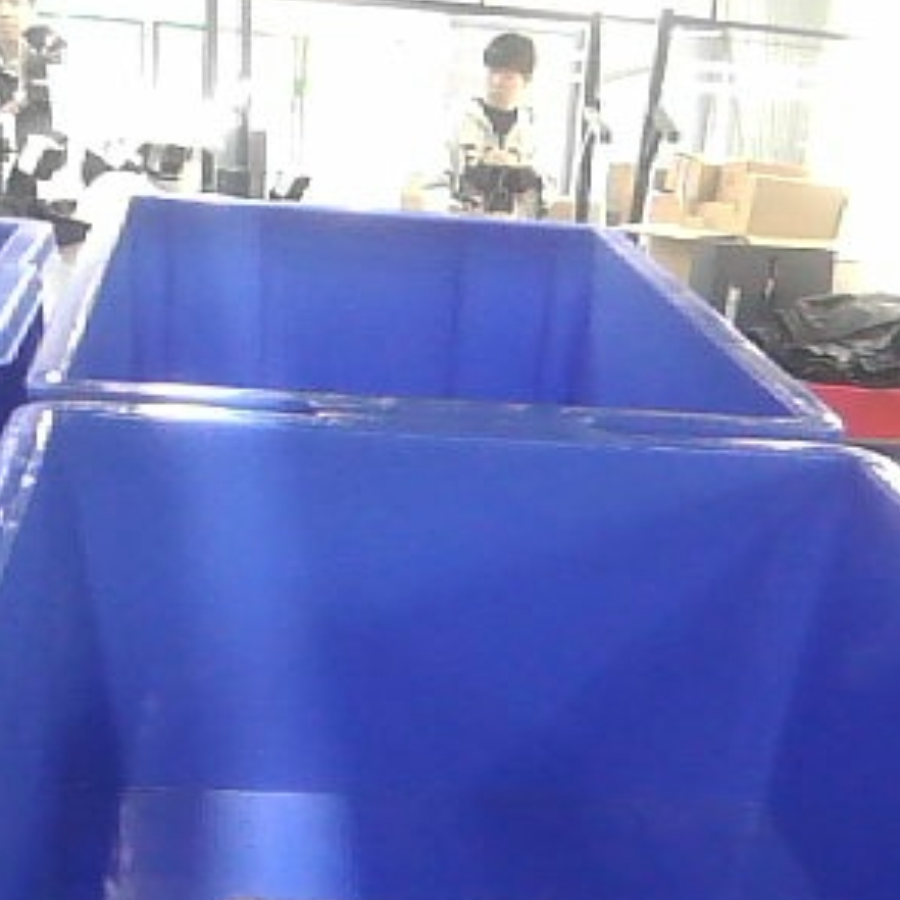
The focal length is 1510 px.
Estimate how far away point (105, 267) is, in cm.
81.0
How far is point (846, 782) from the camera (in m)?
0.601
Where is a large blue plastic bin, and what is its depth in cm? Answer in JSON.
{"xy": [203, 298], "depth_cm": 102.2}
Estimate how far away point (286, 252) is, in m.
1.018
